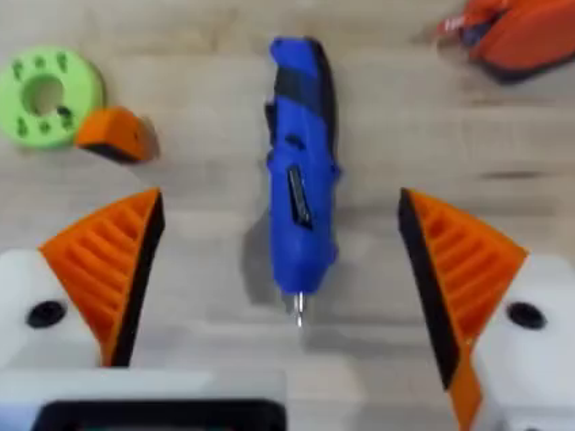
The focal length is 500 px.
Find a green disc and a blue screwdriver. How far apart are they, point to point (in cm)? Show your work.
Green disc: at (46, 65), depth ≈ 41.2 cm
Blue screwdriver: at (303, 107), depth ≈ 37.6 cm
Gap across the image ≈ 21.5 cm
Depth gap = 41.2 - 37.6 = 3.6 cm
Straight-line distance = sqrt(gap across the image^2 + depth gap^2) = sqrt(21.5^2 + 3.6^2) = 21.8 cm
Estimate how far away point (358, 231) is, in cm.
39.8
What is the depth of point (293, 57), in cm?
38.4
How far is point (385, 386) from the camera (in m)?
0.38
